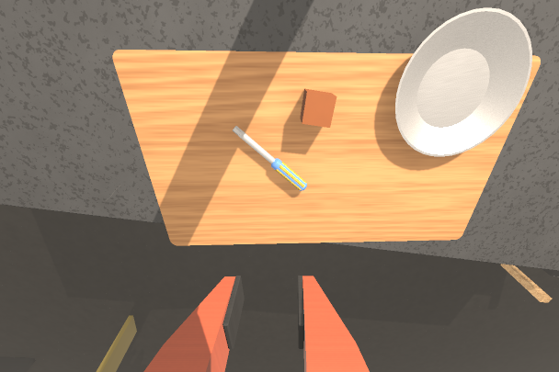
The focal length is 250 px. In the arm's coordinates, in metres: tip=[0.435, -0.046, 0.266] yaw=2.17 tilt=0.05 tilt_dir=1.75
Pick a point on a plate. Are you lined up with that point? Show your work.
Plate: at (463, 82)
Spot straight below the gripper: (276, 123)
Gap right in the picture ≈ 0.248 m
Gap up in the picture ≈ 0.050 m
Picture right, in the arm's axes = (cos(yaw), sin(yaw)) = (cos(2.17), sin(2.17)) = (-0.564, 0.826)
Picture up, in the arm's axes = (-sin(yaw), cos(yaw)) = (-0.826, -0.564)
Move = gap right × picture right + gap up × picture up = 0.248 × (-0.564, 0.826) + 0.050 × (-0.826, -0.564) = (-0.181, 0.177) m
Goal = tip + move = (0.435, -0.046) + (-0.181, 0.177) = (0.254, 0.131) m
Distance to move = √((-0.181)² + 0.177²) = 0.253 m
Lined up (within 0.02 m)? 0.253 ≥ 0.02, so no
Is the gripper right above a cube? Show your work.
Cube: at (317, 107)
Spot straight below the gripper: (276, 123)
Gap right in the picture ≈ 0.052 m
Gap up in the picture ≈ 0.025 m
Picture right, in the arm's axes = (cos(yaw), sin(yaw)) = (cos(2.17), sin(2.17)) = (-0.564, 0.826)
Picture up, in the arm's axes = (-sin(yaw), cos(yaw)) = (-0.826, -0.564)
Move = gap right × picture right + gap up × picture up = 0.052 × (-0.564, 0.826) + 0.025 × (-0.826, -0.564) = (-0.050, 0.029) m
Goal = tip + move = (0.435, -0.046) + (-0.050, 0.029) = (0.385, -0.017) m
Distance to move = √((-0.050)² + 0.029²) = 0.058 m
Lined up (within 0.02 m)? 0.058 ≥ 0.02, so no
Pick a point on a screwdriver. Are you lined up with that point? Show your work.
Screwdriver: at (274, 162)
Spot straight below the gripper: (276, 123)
Gap right in the picture ≈ -0.005 m
Gap up in the picture ≈ -0.051 m
Picture right, in the arm's axes = (cos(yaw), sin(yaw)) = (cos(2.17), sin(2.17)) = (-0.564, 0.826)
Picture up, in the arm's axes = (-sin(yaw), cos(yaw)) = (-0.826, -0.564)
Move = gap right × picture right + gap up × picture up = -0.005 × (-0.564, 0.826) + (-0.051) × (-0.826, -0.564) = (0.045, 0.025) m
Goal = tip + move = (0.435, -0.046) + (0.045, 0.025) = (0.480, -0.021) m
Distance to move = √(0.045² + 0.025²) = 0.051 m
Lined up (within 0.02 m)? 0.051 ≥ 0.02, so no
